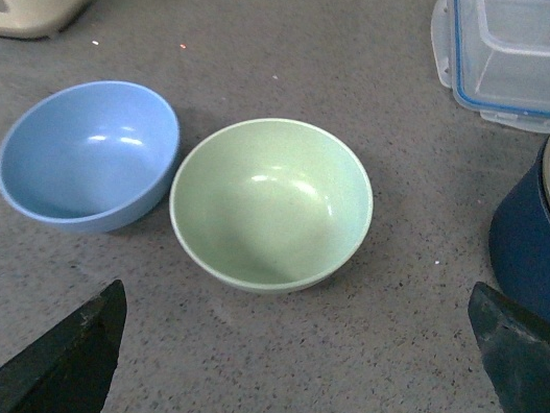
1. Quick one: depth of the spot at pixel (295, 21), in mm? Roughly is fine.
It's 468 mm away.
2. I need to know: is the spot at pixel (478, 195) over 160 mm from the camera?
yes
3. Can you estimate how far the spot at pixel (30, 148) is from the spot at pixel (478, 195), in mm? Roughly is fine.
About 357 mm, straight-line.
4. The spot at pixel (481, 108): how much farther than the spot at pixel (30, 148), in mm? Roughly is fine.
Close to 69 mm.
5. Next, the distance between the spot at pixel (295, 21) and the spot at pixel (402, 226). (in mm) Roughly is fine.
Estimated: 278 mm.
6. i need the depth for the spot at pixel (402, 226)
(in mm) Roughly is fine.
Estimated at 326 mm.
